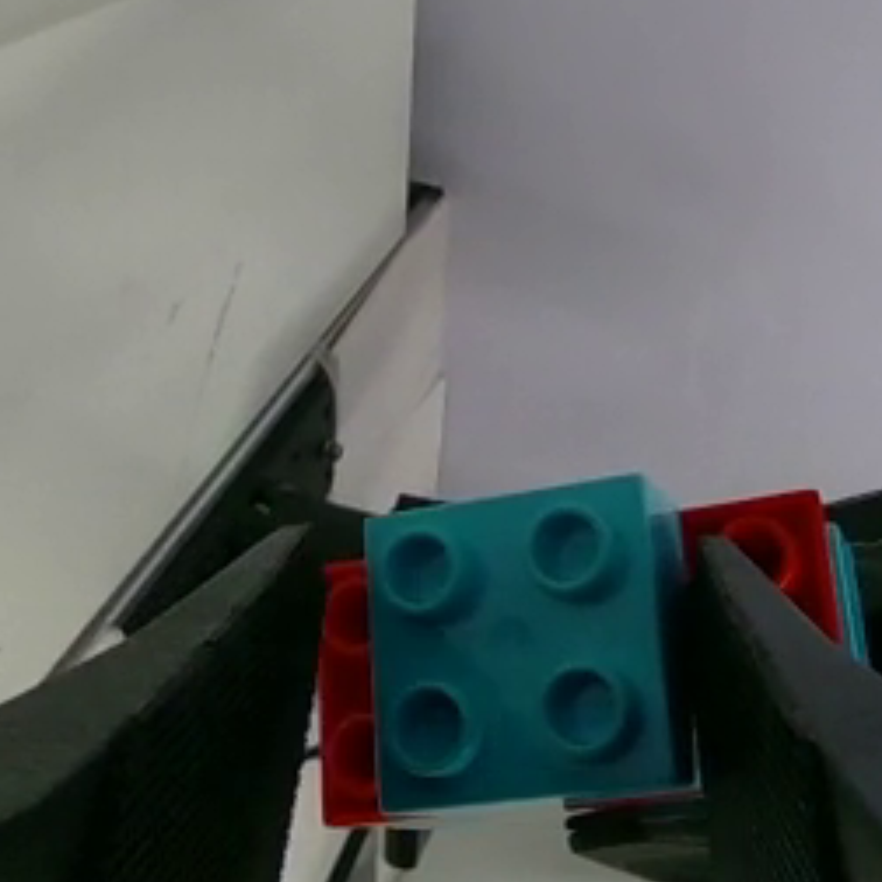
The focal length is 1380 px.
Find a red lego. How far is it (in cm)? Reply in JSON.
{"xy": [341, 659], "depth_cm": 16.1}
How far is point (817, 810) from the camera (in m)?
0.081
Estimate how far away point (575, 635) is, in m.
0.150
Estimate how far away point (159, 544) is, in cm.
55.4
